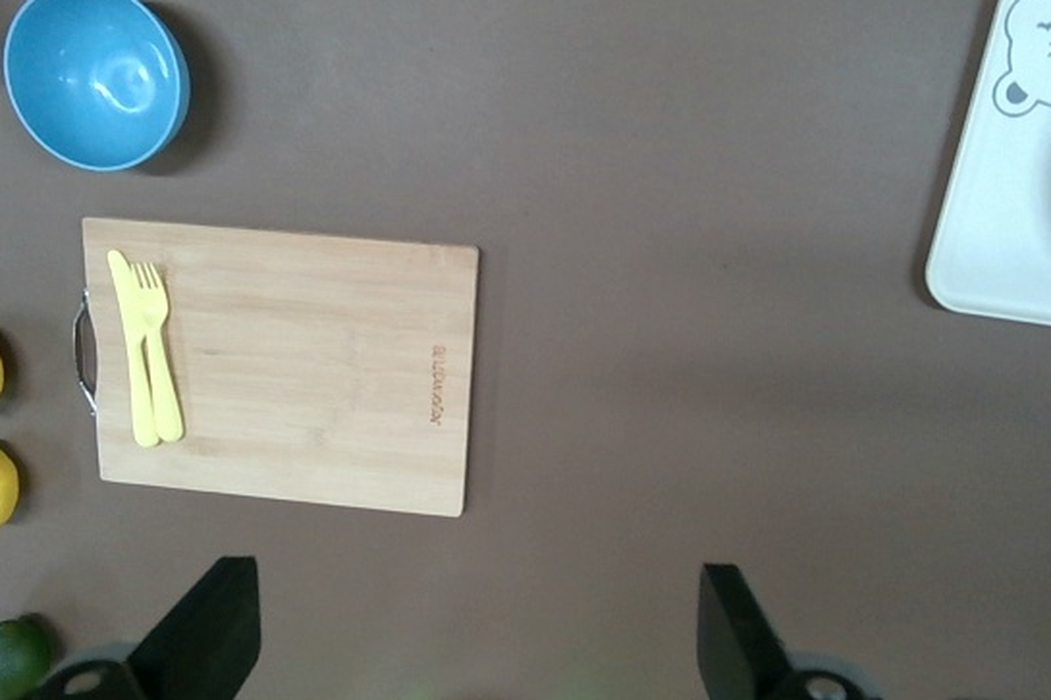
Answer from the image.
### Can you tell whether the cutting board @ (321, 351) is broader than 10 centimeters? Reply YES or NO.
YES

### Next, the distance between the cutting board @ (321, 351) and the tray @ (1019, 251). (Unit: cm)
My estimate is 57.2 centimeters.

### Camera distance of the cutting board @ (321, 351), in cm?
Looks like 63.0 centimeters.

